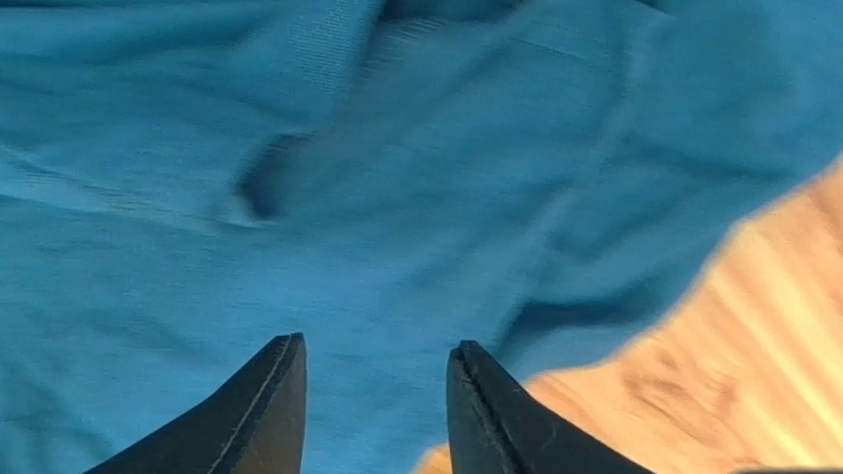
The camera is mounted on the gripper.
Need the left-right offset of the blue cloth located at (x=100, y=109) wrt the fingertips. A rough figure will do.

Left 7 cm.

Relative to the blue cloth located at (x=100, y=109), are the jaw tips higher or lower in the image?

Lower.

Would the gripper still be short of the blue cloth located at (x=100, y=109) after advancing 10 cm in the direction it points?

Nope.

